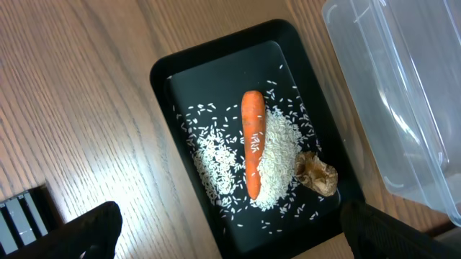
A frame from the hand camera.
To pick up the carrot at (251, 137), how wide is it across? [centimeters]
~2.4 centimeters
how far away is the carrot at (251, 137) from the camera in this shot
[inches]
~11.3 inches
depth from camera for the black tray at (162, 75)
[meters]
~0.289 meters
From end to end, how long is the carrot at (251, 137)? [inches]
~5.2 inches
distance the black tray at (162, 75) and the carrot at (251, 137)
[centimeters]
~13.4 centimeters
